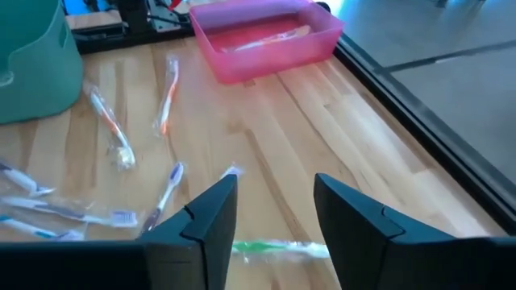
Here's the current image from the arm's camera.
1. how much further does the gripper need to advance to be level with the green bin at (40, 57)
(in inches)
10.5 inches
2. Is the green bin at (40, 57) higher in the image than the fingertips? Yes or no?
Yes
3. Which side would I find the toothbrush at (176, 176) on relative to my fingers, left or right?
Left
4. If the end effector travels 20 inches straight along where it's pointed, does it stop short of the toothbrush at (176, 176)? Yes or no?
No
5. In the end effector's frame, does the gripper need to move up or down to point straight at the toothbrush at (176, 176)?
Down
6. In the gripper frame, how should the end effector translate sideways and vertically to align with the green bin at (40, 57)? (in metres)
Left 0.298 metres, up 0.041 metres
